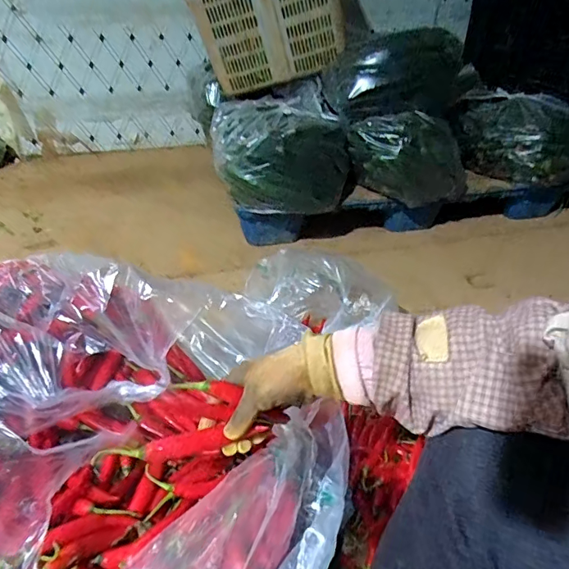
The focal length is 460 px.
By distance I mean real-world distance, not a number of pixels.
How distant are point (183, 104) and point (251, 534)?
1943 mm

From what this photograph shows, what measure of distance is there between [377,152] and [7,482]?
1141mm

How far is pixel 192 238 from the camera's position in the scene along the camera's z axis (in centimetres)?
150.4

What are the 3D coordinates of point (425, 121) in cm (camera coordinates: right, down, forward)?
(38.0, -44.0, 124.9)

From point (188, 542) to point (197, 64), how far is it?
197.0 cm

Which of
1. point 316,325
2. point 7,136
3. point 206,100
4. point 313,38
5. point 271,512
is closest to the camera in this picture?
point 271,512

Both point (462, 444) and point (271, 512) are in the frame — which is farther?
point (271, 512)

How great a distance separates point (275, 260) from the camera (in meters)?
1.035

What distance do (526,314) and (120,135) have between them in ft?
6.607

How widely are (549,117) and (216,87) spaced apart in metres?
1.037

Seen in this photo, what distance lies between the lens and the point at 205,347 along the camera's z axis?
63.3 cm

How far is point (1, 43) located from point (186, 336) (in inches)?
66.54

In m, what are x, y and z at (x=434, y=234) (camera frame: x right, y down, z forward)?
(0.488, -0.162, 1.507)

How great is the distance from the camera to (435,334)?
37.4cm

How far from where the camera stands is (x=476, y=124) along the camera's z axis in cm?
142.0

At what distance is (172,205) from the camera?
62.30 inches

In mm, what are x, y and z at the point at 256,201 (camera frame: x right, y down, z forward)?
(-77, -226, 1256)

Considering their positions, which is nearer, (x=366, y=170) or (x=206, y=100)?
(x=366, y=170)

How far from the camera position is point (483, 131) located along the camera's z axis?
1.410 meters

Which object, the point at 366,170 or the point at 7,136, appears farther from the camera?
the point at 7,136

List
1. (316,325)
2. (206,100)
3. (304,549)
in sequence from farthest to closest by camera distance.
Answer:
(206,100), (316,325), (304,549)

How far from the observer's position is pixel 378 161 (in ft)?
4.196

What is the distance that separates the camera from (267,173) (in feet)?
3.934
